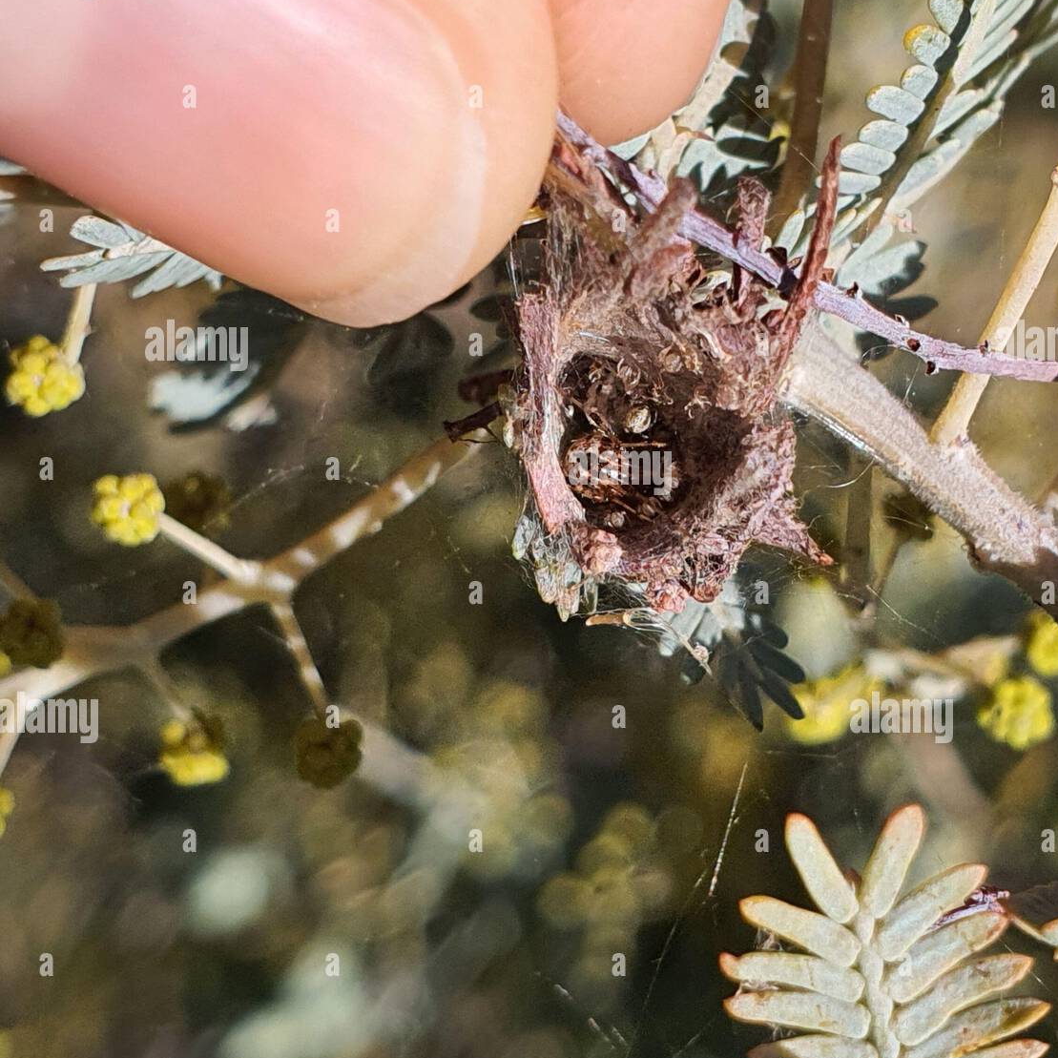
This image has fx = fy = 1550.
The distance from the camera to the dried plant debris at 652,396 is 3 inches.
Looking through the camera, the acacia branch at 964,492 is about 3 inches away.
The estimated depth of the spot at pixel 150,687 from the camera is 3 inches.
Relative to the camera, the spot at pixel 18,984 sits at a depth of 3 inches.
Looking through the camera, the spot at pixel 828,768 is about 3 inches away.
